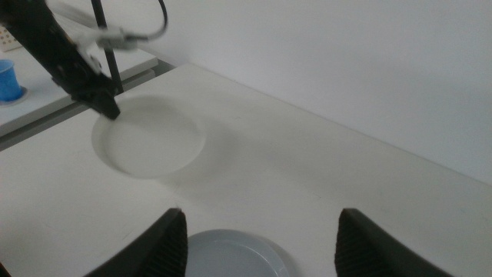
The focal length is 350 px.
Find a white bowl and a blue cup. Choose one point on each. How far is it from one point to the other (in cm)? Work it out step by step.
White bowl: pixel (150, 142), depth ≈ 64.1 cm
Blue cup: pixel (8, 81), depth ≈ 79.4 cm
Offset across the image ≈ 39.1 cm
Depth offset = 79.4 - 64.1 = 15.3 cm
Total distance = sqrt(offset across the image^2 + depth offset^2) = sqrt(39.1^2 + 15.3^2) = 42.0 cm
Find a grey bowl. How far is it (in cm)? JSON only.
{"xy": [230, 255], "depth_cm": 49.5}
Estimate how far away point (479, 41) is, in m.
0.50
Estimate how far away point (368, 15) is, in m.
0.59
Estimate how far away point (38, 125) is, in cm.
79.9
